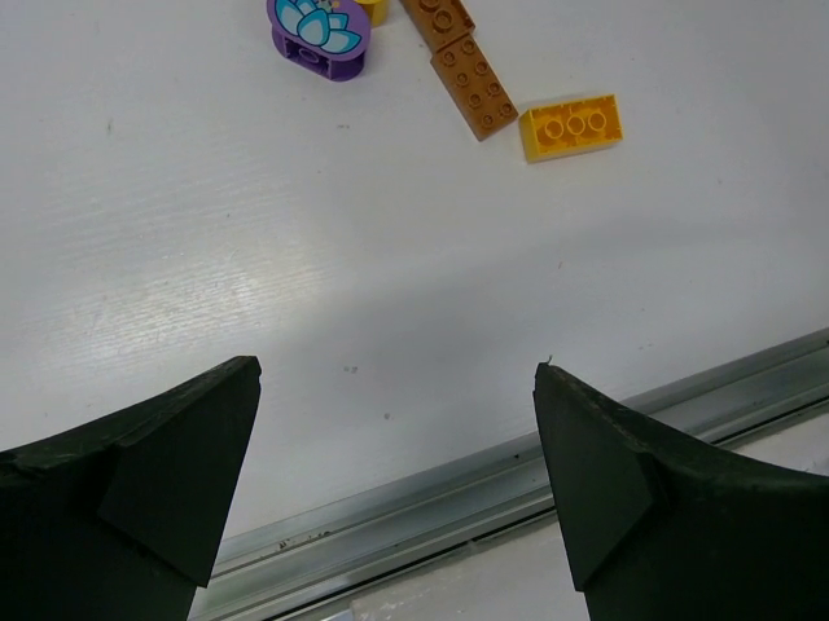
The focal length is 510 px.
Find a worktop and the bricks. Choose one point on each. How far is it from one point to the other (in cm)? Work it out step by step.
Worktop: at (259, 259), depth ≈ 32.6 cm
Bricks: at (570, 127), depth ≈ 34.9 cm
Difference across the image ≈ 22.7 cm
Depth difference = 34.9 - 32.6 = 2.3 cm
Straight-line distance = sqrt(difference across the image^2 + depth difference^2) = sqrt(22.7^2 + 2.3^2) = 22.8 cm
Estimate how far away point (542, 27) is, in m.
0.356
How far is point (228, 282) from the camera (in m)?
0.323
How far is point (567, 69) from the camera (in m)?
0.360
